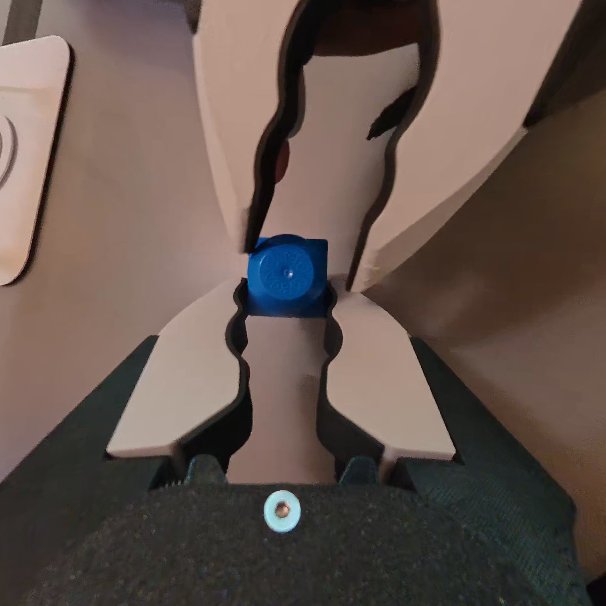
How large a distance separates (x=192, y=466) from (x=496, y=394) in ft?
0.49

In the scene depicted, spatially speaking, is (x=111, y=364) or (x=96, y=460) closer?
(x=96, y=460)

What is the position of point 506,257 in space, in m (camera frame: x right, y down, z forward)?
(0.101, -0.023, 0.156)

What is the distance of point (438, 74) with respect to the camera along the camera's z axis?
0.07 metres

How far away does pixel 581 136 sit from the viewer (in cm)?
15.4

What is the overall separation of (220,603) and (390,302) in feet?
0.48

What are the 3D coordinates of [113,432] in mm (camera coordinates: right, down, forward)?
(-41, 28, 62)

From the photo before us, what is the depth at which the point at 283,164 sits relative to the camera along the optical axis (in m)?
0.12

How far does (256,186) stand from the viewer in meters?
0.08

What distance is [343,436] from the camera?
0.07m

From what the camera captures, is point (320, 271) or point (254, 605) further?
point (320, 271)

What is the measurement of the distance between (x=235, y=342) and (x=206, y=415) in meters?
0.03

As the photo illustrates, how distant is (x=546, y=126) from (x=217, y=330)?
18.9cm

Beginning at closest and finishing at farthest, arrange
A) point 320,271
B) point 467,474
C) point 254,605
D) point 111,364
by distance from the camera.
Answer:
point 254,605 → point 467,474 → point 320,271 → point 111,364

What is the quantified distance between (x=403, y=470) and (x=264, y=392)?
0.417ft

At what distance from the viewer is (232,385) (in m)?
0.07

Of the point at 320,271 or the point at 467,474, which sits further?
the point at 320,271

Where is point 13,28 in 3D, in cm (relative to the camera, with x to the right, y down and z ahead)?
(-28.5, -27.0, 28.0)

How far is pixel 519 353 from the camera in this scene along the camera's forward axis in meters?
0.15

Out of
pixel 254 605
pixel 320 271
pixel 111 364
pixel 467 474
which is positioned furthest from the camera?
pixel 111 364

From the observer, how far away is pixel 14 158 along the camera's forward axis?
9.93 inches

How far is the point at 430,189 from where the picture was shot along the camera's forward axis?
7.5cm

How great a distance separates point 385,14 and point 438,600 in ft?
0.49
